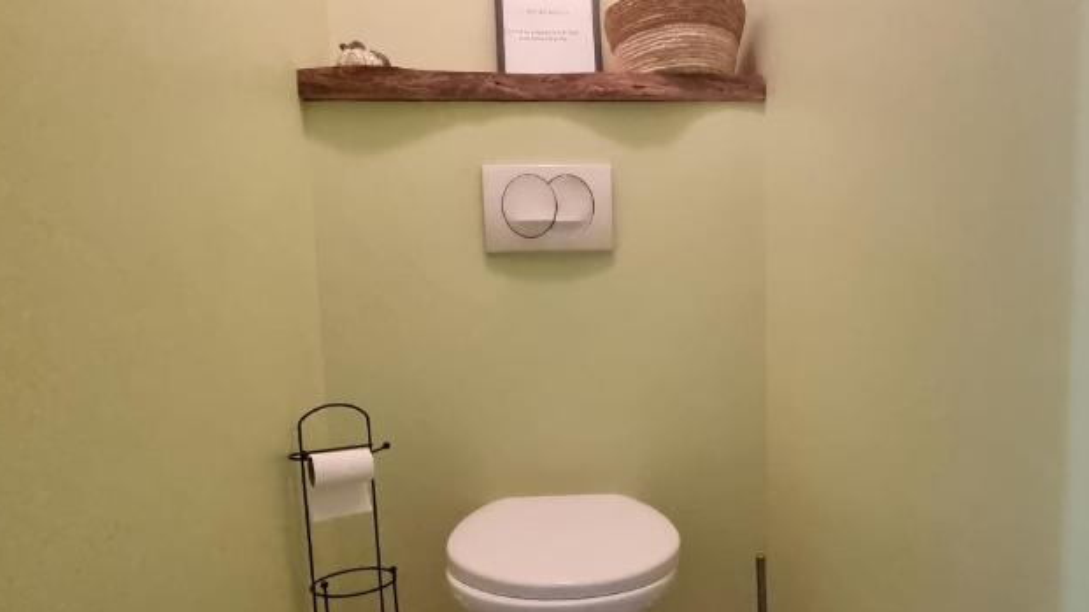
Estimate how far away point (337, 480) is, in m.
1.46
